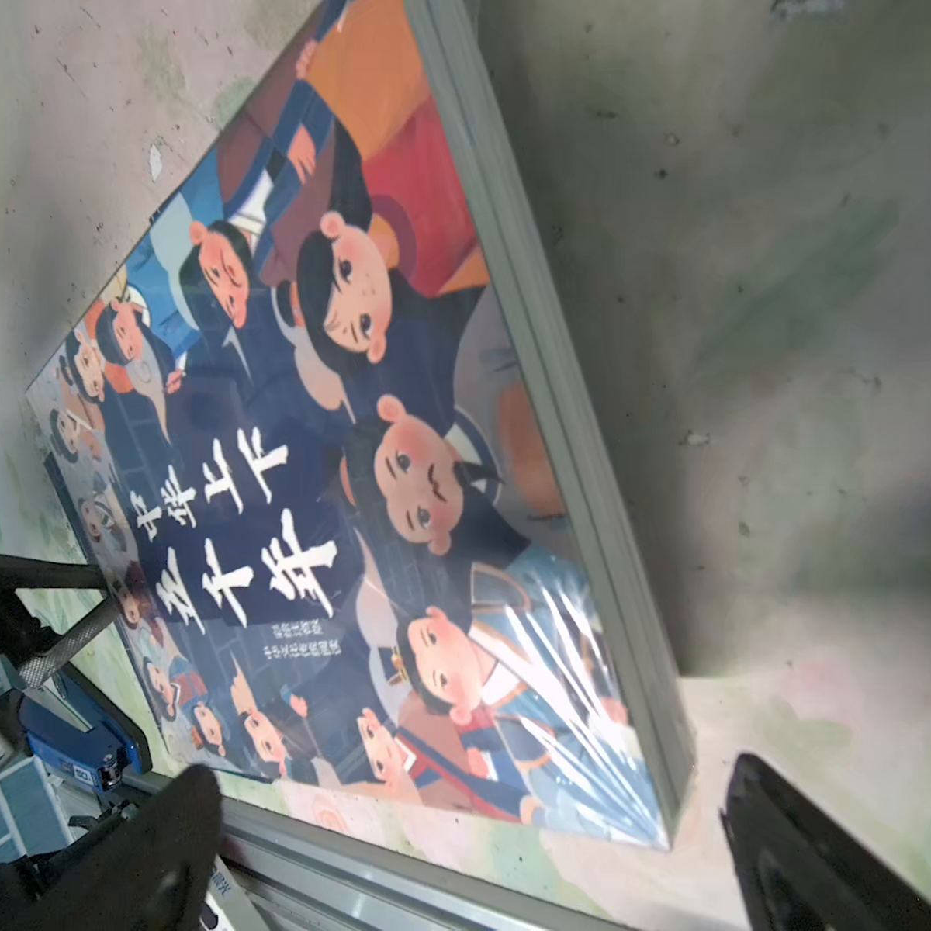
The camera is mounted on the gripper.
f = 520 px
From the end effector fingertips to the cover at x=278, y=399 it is 9.9 cm.
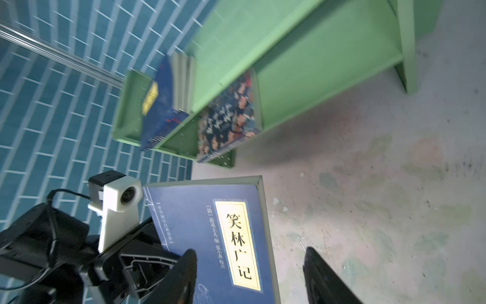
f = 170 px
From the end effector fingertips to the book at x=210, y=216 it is 7.6 cm.
